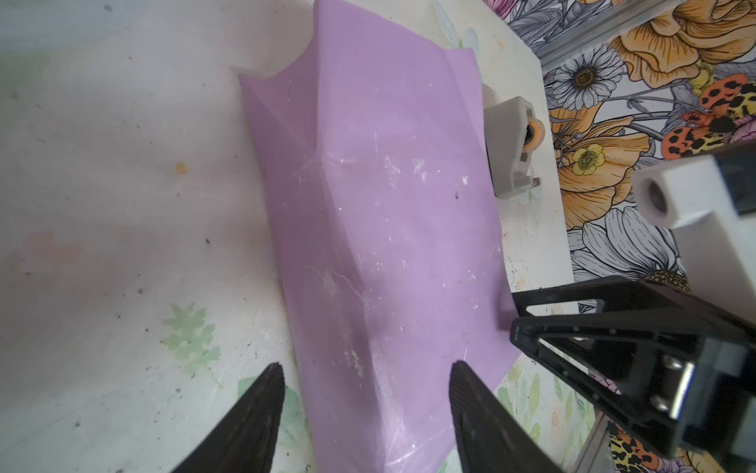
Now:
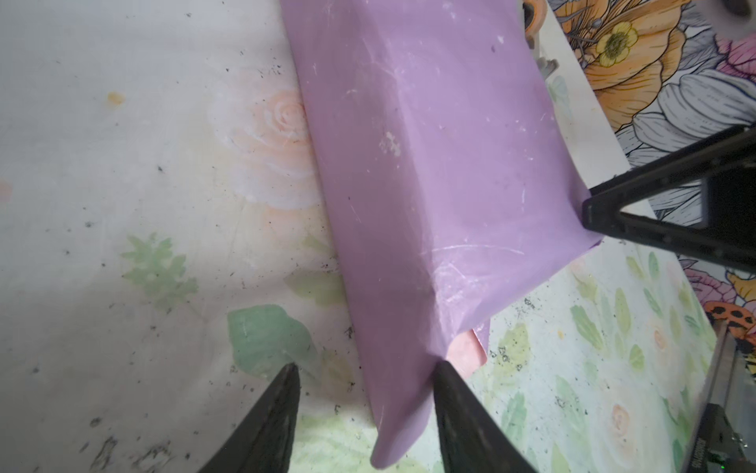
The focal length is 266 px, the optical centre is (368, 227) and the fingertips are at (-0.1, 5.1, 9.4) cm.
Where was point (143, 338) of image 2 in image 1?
[168, 399]
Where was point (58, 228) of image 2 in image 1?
[114, 293]
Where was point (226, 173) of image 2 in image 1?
[260, 250]
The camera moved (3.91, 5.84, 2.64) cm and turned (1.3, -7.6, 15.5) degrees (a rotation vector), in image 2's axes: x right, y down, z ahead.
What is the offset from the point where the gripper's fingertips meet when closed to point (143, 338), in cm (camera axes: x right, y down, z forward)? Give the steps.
Same point in image 1: (168, 399)
Lens distortion: small
Corrected for the turn = (168, 399) rotated by (-1.3, 7.6, -15.5) degrees = (264, 435)
Disparity in x = 264 − 143 = 121 px
Pixels from centre = 264 − 368 = -104 px
Depth = (focal length × move right − pixels from centre × move ahead) / disparity = (266 × 3.91 − (-104) × 2.64) / 121 = (1040.06 − (-274.56)) / 121 = 1314.62 / 121 = 10.9 cm
Right of the camera ≈ -9.2 cm
Down from the camera ≈ 4.3 cm
Offset = (right, down, depth) − fingertips = (-9.2, 4.3, 10.9) − (-0.1, 5.1, 9.4) = (-9.1, -0.8, 1.5) cm
Would closing now pinch that exact spot? no
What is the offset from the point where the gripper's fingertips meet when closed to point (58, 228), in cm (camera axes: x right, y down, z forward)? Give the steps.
Same point in image 1: (114, 293)
Lens distortion: small
Corrected for the turn = (114, 293) rotated by (-1.3, 7.6, -15.5) degrees = (196, 347)
Disparity in x = 196 − 58 = 138 px
Pixels from centre = 196 − 368 = -172 px
Depth = (focal length × move right − pixels from centre × move ahead) / disparity = (266 × 3.91 − (-172) × 2.64) / 138 = (1040.06 − (-454.08)) / 138 = 1494.14 / 138 = 10.8 cm
Right of the camera = (x − centre x) × depth / focal length = (58 − 368) × 10.8 / 266 = -12.6 cm
Down from the camera = (y − centre y) × depth / focal length = (228 − 227) × 10.8 / 266 = 0.0 cm
Offset = (right, down, depth) − fingertips = (-12.6, 0.0, 10.8) − (-0.1, 5.1, 9.4) = (-12.5, -5.1, 1.4) cm
Would closing now pinch that exact spot? no
